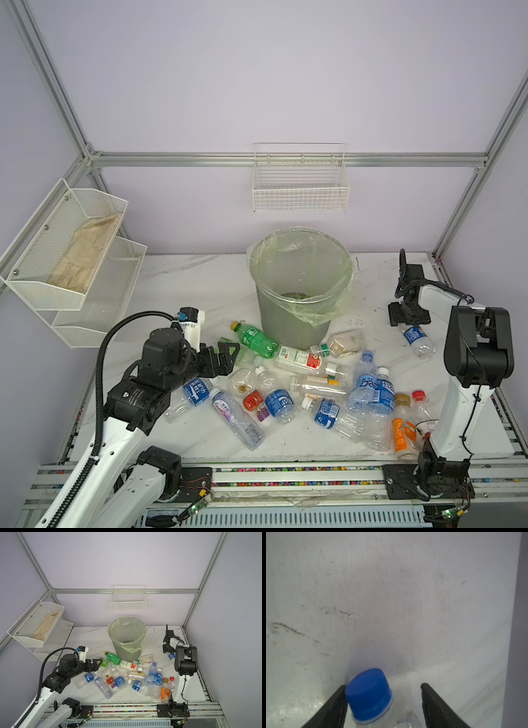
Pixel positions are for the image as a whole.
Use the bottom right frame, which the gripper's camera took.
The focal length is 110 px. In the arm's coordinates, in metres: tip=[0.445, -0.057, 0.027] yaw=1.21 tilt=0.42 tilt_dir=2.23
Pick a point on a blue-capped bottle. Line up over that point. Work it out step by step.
Blue-capped bottle: at (369, 695)
Going straight down, the gripper lands at: (382, 689)
Error right in the image: about -0.012 m
Error up in the image: about 0.010 m (measured in the arm's xy plane; from this camera angle, the point appears below the landing spot)
Image right, in the arm's axes = (cos(yaw), sin(yaw)) = (cos(1.21), sin(1.21)) = (0.353, 0.936)
Image up, in the arm's axes = (-sin(yaw), cos(yaw)) = (-0.936, 0.353)
Move = error right * image right + error up * image up = -0.012 * (0.353, 0.936) + 0.010 * (-0.936, 0.353) = (-0.014, -0.008) m
Target = tip + move = (0.445, -0.057) + (-0.014, -0.008) = (0.431, -0.065) m
Distance to move = sqrt((-0.014)^2 + (-0.008)^2) = 0.016 m
Lined up already (within 0.02 m)? 0.016 < 0.02, so yes
